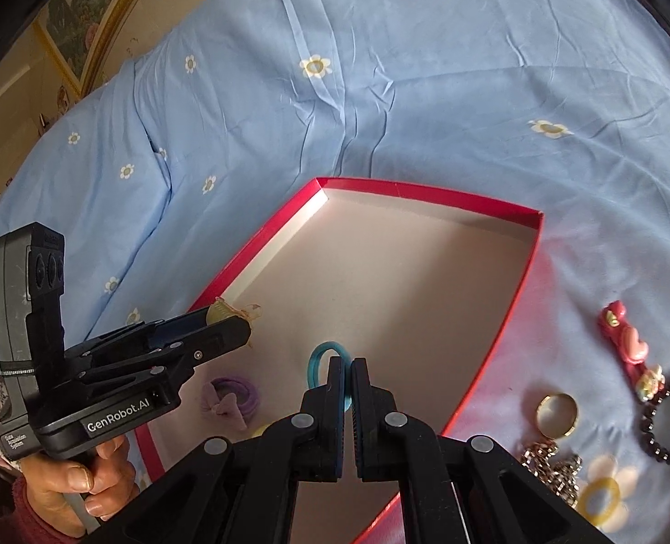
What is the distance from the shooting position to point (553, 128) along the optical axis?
191mm

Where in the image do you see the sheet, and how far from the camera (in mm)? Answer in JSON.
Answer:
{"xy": [383, 93], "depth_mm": 326}

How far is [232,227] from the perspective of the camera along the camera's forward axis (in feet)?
1.195

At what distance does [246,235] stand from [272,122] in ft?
0.779

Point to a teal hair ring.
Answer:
(321, 367)

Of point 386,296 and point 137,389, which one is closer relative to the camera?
point 137,389

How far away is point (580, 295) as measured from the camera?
113 mm

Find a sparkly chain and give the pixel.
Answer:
(553, 467)

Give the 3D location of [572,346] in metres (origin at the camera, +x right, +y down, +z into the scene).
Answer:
(0.122, 0.036, 0.102)

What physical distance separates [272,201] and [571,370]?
0.366 meters

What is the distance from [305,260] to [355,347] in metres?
0.099

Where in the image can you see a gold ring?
[556,414]

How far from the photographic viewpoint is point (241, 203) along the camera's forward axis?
0.410 m

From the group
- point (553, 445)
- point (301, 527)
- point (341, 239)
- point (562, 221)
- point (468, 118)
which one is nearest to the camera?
point (553, 445)

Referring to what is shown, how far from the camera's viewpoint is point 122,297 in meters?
0.473

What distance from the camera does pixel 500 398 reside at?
0.355 feet

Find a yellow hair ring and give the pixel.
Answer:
(600,499)

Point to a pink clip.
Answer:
(625, 339)

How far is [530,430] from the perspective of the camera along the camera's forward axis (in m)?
0.091

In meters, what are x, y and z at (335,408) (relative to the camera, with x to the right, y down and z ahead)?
(0.000, 0.045, 0.085)

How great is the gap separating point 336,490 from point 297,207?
236 mm

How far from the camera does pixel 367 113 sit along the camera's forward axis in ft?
1.138
